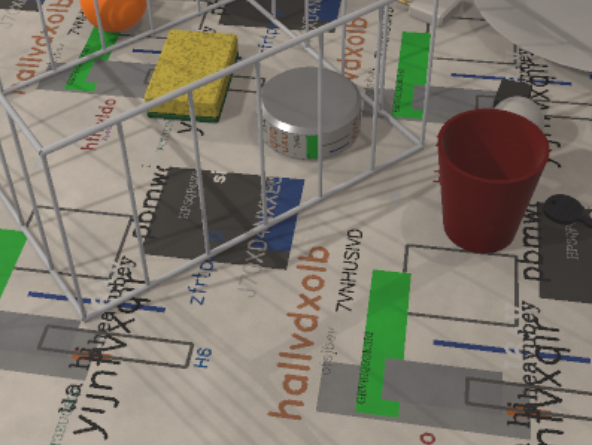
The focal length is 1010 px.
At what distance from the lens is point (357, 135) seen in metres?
0.830

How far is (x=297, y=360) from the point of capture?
0.688 meters

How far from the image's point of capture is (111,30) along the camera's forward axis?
3.038 feet

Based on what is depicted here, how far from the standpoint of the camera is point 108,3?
2.958 ft

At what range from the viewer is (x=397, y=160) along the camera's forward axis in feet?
2.669

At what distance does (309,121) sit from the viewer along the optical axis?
0.800 metres

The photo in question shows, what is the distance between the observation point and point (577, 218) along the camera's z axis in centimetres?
76.9

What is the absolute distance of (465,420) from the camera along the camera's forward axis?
2.151 feet

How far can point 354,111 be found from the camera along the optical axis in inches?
31.88
